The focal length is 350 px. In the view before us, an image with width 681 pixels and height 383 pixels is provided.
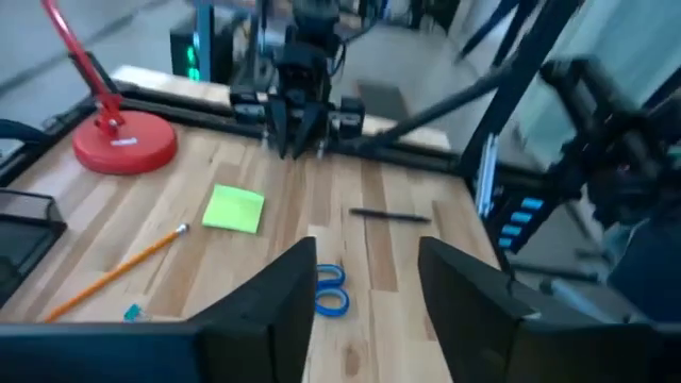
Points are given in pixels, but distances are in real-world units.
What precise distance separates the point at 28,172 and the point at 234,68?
178.7 centimetres

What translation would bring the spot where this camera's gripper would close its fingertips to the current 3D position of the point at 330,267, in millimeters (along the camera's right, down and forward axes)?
(-27, 80, 357)

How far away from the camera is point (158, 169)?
547mm

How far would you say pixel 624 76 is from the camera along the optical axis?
2.25 metres

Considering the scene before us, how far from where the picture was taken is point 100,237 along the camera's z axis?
1.415 ft

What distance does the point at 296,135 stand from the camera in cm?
44.1

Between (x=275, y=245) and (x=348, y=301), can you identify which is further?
(x=275, y=245)

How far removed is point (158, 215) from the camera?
480 mm

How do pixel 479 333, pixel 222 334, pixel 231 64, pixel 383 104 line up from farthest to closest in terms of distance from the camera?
pixel 383 104 → pixel 231 64 → pixel 479 333 → pixel 222 334

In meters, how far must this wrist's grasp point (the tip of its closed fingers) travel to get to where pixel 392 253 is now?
0.43

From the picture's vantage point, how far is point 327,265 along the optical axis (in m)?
0.47

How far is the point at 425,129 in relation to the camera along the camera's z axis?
0.83 metres

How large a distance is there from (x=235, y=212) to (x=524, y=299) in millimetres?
478

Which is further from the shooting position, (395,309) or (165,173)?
(165,173)

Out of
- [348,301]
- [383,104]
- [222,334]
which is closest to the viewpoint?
[222,334]

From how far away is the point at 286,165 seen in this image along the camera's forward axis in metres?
0.63

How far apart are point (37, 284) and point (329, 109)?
39.1 centimetres

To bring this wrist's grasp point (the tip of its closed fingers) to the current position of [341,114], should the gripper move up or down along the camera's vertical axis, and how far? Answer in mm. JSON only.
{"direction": "up", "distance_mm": 128}

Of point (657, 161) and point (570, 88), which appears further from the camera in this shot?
point (570, 88)

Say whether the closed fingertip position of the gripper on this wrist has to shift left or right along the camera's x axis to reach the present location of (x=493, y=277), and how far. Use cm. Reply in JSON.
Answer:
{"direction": "right", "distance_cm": 2.4}

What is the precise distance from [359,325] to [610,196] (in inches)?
19.66

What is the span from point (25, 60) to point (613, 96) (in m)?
3.14

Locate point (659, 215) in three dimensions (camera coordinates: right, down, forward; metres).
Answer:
(0.530, 0.035, 0.571)

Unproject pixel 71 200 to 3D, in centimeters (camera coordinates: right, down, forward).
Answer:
(-37.0, 0.8, 46.5)

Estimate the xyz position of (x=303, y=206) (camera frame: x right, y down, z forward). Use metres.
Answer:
(-0.064, 0.020, 0.560)

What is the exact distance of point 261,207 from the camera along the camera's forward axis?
1.714ft

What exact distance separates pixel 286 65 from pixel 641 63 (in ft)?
8.86
